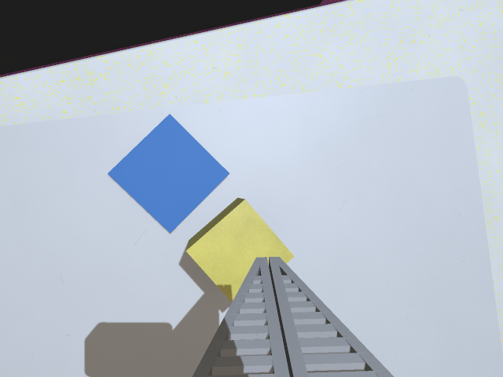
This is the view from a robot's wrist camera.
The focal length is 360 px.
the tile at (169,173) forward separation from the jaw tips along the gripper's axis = 13.5 cm.
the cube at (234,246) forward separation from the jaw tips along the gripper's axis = 8.1 cm.
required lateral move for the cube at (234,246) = Left.
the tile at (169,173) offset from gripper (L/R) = Left: 6.4 cm.
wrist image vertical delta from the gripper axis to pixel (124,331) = Down: 10.0 cm.
